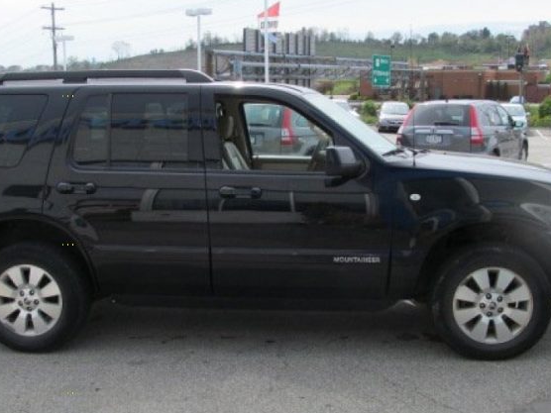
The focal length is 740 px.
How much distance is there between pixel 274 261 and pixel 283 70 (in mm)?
34012

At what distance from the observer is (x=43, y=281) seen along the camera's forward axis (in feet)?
16.9

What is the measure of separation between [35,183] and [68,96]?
66cm

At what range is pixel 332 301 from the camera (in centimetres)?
507

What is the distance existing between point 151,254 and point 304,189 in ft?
3.73

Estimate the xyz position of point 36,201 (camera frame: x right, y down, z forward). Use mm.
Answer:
(-1647, -34, 5081)

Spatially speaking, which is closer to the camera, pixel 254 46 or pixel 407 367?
pixel 407 367

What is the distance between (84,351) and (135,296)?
1.75ft

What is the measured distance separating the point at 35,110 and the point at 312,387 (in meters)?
2.71

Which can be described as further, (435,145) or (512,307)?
(435,145)

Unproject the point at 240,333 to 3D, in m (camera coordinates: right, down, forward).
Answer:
(-0.27, 0.96, 5.62)

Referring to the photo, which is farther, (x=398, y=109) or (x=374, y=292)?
(x=398, y=109)

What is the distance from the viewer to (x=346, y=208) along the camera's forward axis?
194 inches

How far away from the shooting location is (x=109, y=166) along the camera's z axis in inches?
200

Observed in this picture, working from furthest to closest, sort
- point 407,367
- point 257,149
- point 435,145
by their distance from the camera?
point 435,145 → point 257,149 → point 407,367

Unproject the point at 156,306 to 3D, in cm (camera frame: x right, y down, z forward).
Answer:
(-85, 71, 526)

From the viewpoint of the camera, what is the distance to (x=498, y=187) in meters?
4.94

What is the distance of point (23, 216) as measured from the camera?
16.7 ft

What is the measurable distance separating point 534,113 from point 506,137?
112 ft

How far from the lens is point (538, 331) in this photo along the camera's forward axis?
4.95m

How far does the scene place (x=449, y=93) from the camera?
70.5m

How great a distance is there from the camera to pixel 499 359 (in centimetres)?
498

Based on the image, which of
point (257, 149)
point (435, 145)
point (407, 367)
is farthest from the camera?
point (435, 145)
